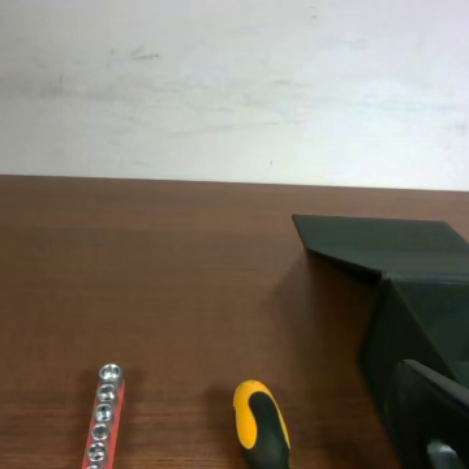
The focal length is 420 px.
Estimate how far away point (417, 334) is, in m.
0.26
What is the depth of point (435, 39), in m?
0.54
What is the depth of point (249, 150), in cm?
61.4
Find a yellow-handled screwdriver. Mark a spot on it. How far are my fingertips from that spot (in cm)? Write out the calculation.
Where the fingertips would meet: pixel (187, 385), depth ≈ 9.5 cm
Yellow-handled screwdriver: pixel (261, 425), depth ≈ 24.5 cm
Forward = object depth - fingertip depth = 24.5 - 9.5 = 15.0 cm
Right of the fingertips ≈ 4.2 cm
Down from the fingertips ≈ 7.6 cm
Straight-line distance = √(forward² + right² + down²) = √(15.0² + 4.2² + 7.6²) = 17.3 cm
